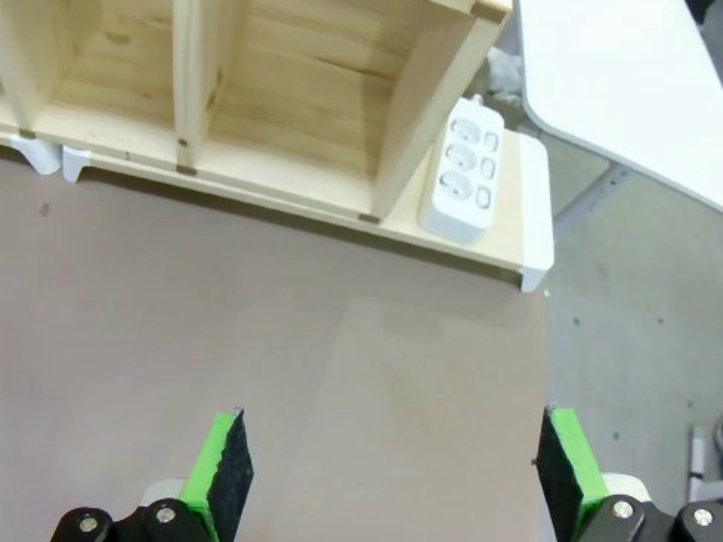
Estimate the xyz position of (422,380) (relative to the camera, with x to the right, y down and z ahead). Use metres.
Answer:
(0.062, 0.113, 0.544)

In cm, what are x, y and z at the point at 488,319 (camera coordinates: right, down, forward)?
(14.4, 5.5, 59.5)

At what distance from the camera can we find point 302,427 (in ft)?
1.620

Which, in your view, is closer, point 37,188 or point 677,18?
point 37,188

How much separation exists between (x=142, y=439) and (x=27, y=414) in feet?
0.389

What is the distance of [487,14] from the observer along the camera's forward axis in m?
0.303

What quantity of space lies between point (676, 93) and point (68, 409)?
1211 millimetres

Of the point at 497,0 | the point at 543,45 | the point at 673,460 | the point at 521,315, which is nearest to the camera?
the point at 497,0

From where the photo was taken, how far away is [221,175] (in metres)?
0.503

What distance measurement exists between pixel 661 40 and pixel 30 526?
1469 mm

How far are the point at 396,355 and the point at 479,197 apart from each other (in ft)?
0.612

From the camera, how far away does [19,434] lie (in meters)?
0.415

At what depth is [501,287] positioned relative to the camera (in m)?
0.617

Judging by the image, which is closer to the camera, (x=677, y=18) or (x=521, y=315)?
(x=521, y=315)

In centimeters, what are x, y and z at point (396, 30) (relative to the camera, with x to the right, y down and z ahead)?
(3.6, -25.6, 53.0)

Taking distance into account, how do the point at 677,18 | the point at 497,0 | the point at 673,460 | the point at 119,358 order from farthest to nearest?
the point at 673,460 > the point at 677,18 > the point at 119,358 > the point at 497,0

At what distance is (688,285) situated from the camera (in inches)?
78.91

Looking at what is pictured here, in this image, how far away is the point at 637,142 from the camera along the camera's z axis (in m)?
0.847

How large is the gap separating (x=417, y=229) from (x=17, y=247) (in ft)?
1.407

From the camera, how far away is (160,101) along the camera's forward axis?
1.704 feet

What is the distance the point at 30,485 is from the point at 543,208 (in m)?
0.633

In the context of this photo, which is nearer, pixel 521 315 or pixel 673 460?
pixel 521 315

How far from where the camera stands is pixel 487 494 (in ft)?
1.666
